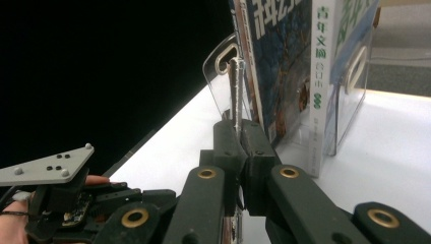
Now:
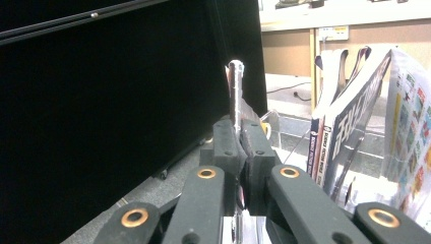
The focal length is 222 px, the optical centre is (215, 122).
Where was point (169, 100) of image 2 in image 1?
[159, 53]
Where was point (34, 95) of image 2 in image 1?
[24, 58]
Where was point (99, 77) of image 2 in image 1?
[84, 35]
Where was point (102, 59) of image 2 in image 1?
[83, 16]
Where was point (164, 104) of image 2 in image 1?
[154, 58]
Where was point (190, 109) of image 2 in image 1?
[182, 61]
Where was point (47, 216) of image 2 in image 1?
hidden
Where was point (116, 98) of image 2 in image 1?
[105, 55]
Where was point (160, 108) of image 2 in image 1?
[151, 62]
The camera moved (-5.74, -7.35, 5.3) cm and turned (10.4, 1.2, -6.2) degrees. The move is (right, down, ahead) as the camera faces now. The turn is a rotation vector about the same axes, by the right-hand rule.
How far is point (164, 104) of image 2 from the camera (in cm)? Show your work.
Match in image 1: (154, 58)
Lens distortion: small
Corrected for the turn = (154, 58) rotated by (-10.4, -1.2, 6.2) degrees = (156, 93)
Parallax in y = 93 - 104 = -11 px
Pixels from centre = 93 - 122 = -29 px
Depth = (focal length · move down - pixels from centre · move ahead) / parallax = (222 · (-7.35) - (-29) · 5.3) / (-11) = (-1631.7 - (-153.7)) / (-11) = -1478 / (-11) = 134.4 cm
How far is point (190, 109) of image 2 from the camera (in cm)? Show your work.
Match in image 1: (182, 61)
Lens distortion: small
Corrected for the turn = (182, 61) rotated by (-10.4, -1.2, 6.2) degrees = (183, 99)
Parallax in y = 99 - 109 = -10 px
Pixels from centre = 99 - 122 = -23 px
Depth = (focal length · move down - pixels from centre · move ahead) / parallax = (222 · (-7.35) - (-23) · 5.3) / (-10) = (-1631.7 - (-121.9)) / (-10) = -1509.8 / (-10) = 151.0 cm
